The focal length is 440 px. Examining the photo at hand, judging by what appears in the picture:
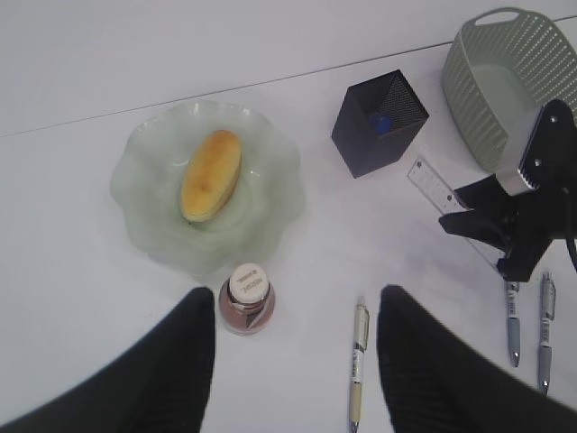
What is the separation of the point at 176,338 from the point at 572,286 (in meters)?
0.61

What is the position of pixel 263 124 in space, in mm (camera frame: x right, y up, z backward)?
(-31, 96, -546)

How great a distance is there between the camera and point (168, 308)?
50.4cm

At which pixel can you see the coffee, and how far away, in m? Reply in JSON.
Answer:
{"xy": [247, 298], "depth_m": 0.357}

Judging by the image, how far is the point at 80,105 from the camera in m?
0.59

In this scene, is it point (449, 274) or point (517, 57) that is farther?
point (517, 57)

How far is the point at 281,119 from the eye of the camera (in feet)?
2.01

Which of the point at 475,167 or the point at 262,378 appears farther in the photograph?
the point at 475,167

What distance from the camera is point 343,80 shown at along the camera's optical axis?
0.65 meters

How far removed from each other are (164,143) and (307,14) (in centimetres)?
31.4

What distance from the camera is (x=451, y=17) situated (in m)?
0.71

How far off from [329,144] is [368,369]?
0.29m

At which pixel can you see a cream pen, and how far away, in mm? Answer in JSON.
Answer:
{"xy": [359, 361], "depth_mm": 495}

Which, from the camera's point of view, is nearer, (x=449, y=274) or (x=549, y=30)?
(x=449, y=274)

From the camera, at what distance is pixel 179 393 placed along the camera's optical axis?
8.8cm

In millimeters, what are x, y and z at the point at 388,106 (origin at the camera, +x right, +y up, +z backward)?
(125, 120, -562)

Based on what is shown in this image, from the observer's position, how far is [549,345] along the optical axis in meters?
0.53

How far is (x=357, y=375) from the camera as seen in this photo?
19.24 inches

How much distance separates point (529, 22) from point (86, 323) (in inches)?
26.83
